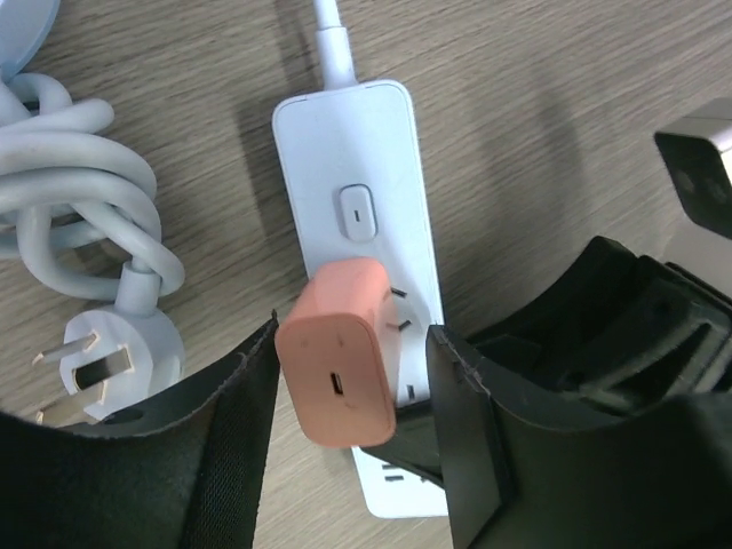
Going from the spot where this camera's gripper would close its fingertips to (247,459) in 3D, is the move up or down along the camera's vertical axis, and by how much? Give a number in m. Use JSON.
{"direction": "down", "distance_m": 0.025}

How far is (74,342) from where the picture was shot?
13.4cm

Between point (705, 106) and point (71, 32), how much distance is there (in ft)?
0.667

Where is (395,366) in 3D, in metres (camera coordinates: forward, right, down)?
(0.135, 0.008, 0.027)

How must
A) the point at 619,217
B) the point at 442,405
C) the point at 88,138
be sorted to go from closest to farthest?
the point at 88,138 → the point at 442,405 → the point at 619,217

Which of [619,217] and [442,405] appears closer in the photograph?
[442,405]

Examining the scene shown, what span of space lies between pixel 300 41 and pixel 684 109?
0.706 ft

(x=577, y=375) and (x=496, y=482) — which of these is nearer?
(x=496, y=482)

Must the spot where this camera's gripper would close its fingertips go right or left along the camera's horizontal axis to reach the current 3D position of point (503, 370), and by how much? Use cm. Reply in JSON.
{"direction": "right", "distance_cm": 3.5}

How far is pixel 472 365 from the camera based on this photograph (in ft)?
0.351

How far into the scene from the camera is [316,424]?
124 millimetres

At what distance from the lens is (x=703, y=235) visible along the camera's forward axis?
0.163 metres

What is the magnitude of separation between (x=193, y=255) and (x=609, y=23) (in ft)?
0.689

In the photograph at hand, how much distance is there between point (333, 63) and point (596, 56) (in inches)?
5.63

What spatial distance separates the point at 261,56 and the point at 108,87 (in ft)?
0.159

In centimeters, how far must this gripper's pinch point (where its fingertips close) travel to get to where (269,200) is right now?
5.8

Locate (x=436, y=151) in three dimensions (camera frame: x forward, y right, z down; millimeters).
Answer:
(186, 29, -52)

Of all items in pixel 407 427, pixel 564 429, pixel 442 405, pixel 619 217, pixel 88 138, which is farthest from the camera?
pixel 619 217

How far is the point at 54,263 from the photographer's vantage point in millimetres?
128

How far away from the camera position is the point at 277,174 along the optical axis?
0.163 metres

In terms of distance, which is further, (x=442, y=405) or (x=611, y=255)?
(x=611, y=255)

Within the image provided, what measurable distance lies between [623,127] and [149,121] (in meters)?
0.219

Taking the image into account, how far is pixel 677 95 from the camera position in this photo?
0.237 meters

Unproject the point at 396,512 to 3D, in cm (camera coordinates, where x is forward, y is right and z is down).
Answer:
(18.8, 1.2, 10.0)

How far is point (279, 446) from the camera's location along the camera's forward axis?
195 millimetres

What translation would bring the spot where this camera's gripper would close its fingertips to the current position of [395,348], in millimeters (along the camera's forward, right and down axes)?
(-8, 12, 4)

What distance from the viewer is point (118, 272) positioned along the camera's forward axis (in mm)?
150
